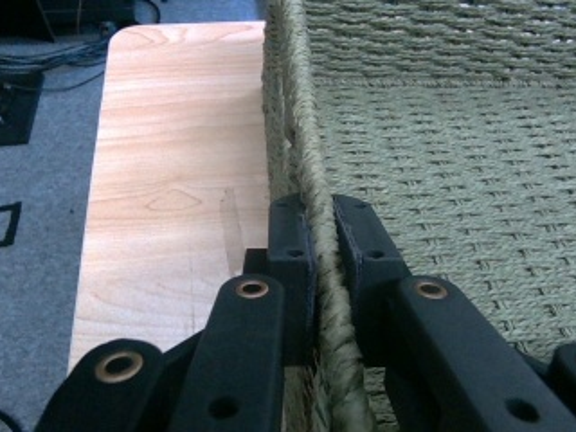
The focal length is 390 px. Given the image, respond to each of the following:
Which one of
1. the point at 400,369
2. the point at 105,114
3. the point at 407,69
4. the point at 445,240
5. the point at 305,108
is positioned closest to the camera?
the point at 400,369

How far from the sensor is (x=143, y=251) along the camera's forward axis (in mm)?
208

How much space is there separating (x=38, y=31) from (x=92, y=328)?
135.2cm

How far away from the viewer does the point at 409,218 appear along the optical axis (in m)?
0.223

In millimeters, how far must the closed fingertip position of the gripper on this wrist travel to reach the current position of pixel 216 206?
125

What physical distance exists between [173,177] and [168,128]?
44mm

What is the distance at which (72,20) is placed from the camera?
115.1 cm

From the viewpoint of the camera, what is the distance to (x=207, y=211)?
22.6 cm

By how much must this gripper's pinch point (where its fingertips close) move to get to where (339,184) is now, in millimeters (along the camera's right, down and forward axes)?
(23, -26, 120)

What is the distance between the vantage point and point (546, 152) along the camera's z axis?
0.264 m

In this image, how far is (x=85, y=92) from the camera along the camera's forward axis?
1.166m

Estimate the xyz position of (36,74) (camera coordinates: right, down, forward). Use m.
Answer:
(-0.764, -0.430, 1.166)

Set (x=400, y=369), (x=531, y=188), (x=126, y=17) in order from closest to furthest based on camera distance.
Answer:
(x=400, y=369)
(x=531, y=188)
(x=126, y=17)

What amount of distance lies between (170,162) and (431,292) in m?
0.205

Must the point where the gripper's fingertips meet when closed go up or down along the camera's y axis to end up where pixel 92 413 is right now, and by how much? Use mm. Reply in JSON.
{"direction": "down", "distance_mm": 17}

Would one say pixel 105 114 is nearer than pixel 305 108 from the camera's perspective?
No

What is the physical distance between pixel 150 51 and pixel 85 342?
9.25 inches

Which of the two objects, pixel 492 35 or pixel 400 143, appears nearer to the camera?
pixel 400 143

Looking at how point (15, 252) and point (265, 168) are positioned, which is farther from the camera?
point (15, 252)

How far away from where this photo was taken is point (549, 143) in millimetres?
269

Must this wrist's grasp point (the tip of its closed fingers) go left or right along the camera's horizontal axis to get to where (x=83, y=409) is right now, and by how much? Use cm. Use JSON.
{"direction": "left", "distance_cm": 3.4}

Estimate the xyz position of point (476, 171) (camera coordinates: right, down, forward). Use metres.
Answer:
(0.119, -0.028, 0.248)

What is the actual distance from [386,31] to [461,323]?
25.5 cm

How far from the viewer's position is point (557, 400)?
4.9 cm

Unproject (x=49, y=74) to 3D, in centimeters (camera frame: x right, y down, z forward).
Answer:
(-74.5, -44.2, 119.9)

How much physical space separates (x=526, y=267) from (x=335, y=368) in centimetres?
18.0

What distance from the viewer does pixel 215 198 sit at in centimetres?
23.1
